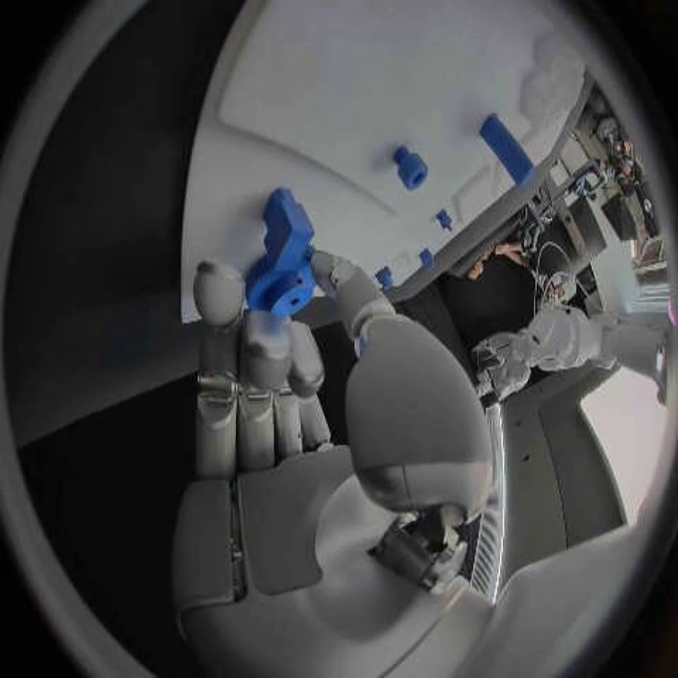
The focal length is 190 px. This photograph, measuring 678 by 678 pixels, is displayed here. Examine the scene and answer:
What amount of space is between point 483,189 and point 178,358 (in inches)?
14.88

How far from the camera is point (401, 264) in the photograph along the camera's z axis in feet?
0.91

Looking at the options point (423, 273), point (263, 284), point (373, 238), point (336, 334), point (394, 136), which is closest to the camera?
point (394, 136)

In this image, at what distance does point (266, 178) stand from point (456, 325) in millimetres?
2979

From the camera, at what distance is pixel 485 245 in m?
1.00

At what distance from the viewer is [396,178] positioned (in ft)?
0.29

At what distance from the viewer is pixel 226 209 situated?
0.231 ft

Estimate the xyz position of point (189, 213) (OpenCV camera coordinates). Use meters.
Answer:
(-0.061, -0.042, 0.061)

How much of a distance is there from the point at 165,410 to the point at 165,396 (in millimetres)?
27

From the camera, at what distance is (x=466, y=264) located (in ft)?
3.88

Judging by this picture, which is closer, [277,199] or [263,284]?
[277,199]

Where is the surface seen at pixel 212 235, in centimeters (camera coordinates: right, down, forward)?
(-5.9, -4.0, 7.7)

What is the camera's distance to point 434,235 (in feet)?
0.77

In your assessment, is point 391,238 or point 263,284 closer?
point 263,284

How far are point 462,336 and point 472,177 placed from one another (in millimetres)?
2852

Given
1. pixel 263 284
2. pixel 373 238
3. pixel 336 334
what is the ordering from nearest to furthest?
pixel 263 284 < pixel 373 238 < pixel 336 334

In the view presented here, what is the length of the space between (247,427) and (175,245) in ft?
0.27

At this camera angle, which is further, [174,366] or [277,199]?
[174,366]

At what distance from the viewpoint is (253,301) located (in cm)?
12.8

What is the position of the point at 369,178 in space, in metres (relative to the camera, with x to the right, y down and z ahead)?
(0.018, -0.064, 0.082)

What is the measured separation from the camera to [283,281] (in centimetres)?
12.4

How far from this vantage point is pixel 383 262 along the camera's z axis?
0.747ft

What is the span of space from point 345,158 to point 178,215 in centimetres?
7.7
